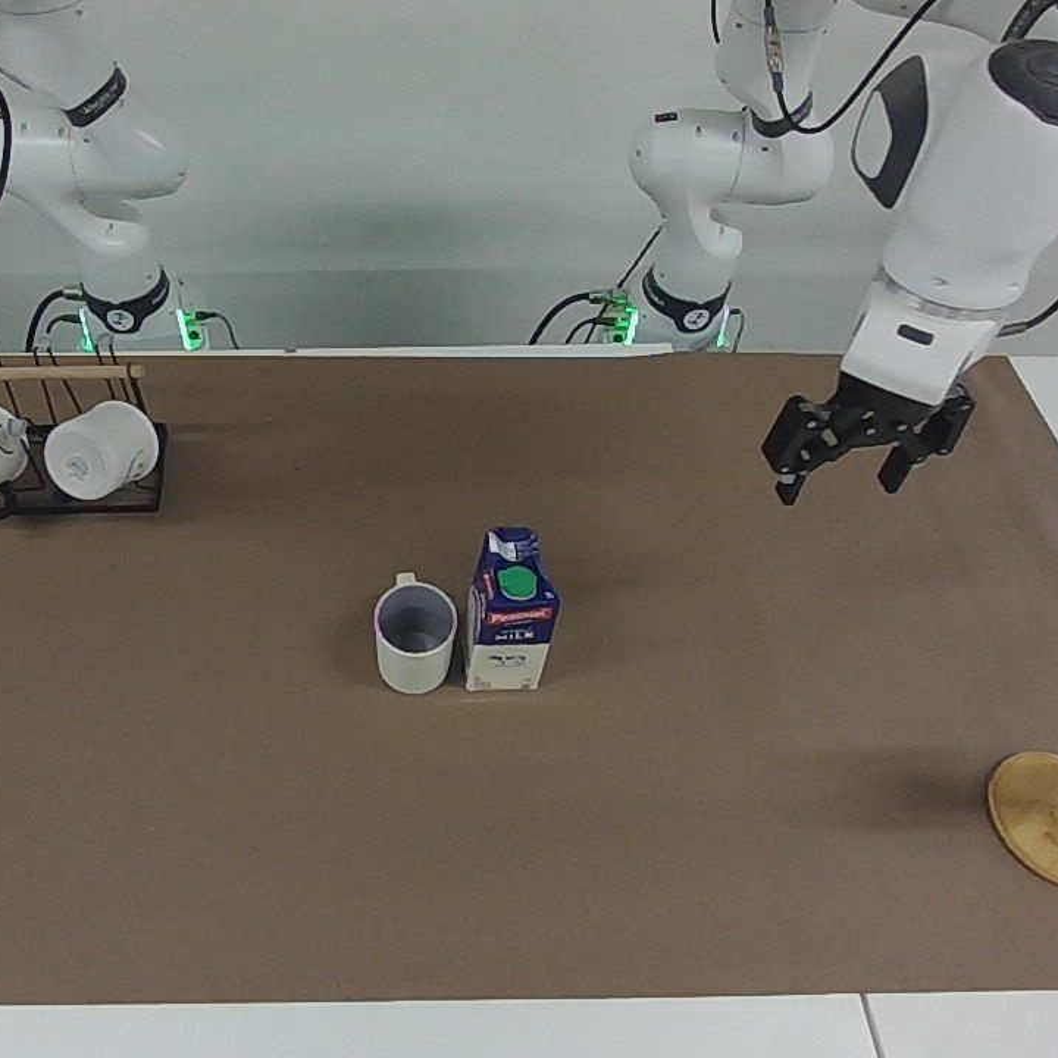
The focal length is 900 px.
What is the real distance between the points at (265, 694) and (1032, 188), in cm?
76.2
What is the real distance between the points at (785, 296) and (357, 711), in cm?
154.6
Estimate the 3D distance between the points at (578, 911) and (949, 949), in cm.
33.4
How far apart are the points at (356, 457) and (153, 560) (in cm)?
28.0
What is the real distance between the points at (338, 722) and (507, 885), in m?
0.231
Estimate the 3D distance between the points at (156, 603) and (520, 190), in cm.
115.9
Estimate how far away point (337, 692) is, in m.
0.950
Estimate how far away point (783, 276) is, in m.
1.951
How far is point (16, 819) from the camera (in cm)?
86.7
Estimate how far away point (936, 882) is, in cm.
84.7
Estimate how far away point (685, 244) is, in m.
1.221
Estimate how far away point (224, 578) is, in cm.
103.4
